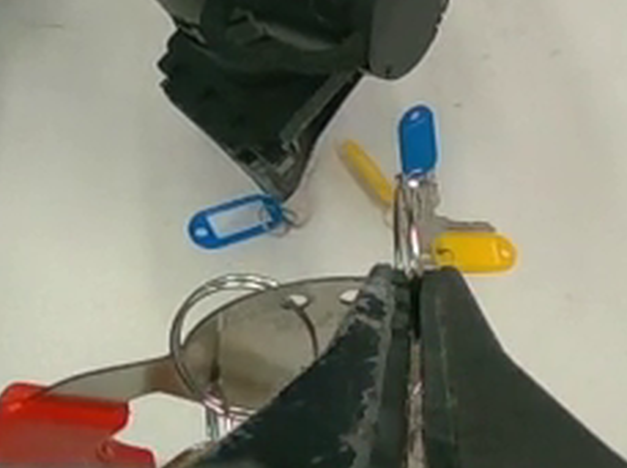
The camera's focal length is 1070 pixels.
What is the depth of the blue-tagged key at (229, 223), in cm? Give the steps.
Actual size: about 4.8 cm
Edge pixels: (189, 237), (280, 207)
Size in pixels = sqrt((280 - 189)^2 + (237 - 207)^2) = 96 px
Distance = focal length * actual size / size in pixels = 1070 * 4.8 / 96 = 53.5 cm
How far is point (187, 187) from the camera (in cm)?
53.6
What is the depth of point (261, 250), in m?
0.526
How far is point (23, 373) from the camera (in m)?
0.452
